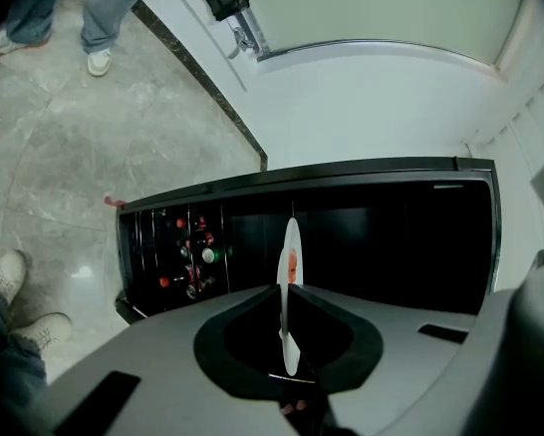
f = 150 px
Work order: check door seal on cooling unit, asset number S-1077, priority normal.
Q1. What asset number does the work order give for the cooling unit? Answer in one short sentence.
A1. The asset number is S-1077.

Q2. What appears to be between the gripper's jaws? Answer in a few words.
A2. A slim white object with an orange-red patch

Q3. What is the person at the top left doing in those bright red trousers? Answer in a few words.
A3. The trousers are blue, not red; they're standing

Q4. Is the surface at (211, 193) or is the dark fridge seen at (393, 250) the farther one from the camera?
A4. The dark fridge seen at (393, 250).

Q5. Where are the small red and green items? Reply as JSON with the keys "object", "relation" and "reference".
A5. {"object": "small red and green items", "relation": "in", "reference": "black open compartment"}

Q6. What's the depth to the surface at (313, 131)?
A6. About 1306 mm.

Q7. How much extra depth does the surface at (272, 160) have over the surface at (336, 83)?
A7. About 1034 mm.

